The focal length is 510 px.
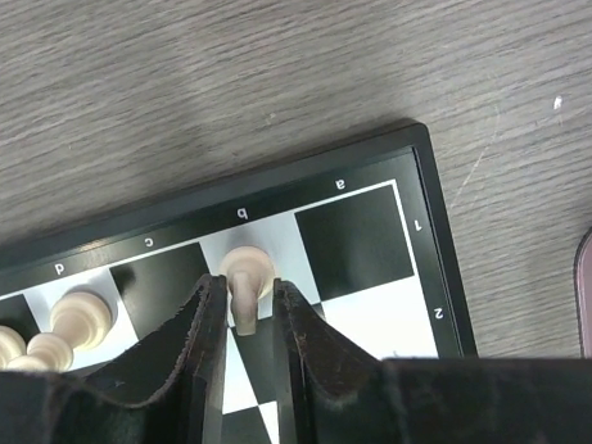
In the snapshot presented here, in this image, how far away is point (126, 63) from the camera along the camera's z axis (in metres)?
0.161

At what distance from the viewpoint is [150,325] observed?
16.6cm

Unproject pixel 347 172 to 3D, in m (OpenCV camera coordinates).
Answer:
(0.015, -0.015, 0.156)

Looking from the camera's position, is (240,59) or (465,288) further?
(465,288)

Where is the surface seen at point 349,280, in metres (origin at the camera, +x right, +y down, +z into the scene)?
(0.017, 0.019, 0.165)

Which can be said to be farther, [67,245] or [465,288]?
[465,288]

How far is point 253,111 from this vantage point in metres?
0.166

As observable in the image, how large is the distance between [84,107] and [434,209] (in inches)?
4.68

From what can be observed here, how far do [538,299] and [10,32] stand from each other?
0.665ft

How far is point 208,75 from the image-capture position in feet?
0.534

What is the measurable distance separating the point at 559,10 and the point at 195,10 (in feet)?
0.372

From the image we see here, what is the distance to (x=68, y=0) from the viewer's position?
0.155 metres

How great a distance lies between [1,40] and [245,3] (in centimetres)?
8.0

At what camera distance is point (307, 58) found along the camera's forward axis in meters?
0.163

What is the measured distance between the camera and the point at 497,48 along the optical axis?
0.540 ft

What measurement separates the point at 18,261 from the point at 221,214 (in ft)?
0.228

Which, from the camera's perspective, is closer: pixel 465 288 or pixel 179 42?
pixel 179 42

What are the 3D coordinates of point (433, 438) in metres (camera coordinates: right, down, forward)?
(0.009, 0.014, 0.032)

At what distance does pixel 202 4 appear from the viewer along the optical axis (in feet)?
0.516

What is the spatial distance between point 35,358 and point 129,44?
0.328 ft

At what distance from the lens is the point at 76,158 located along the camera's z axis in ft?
0.551
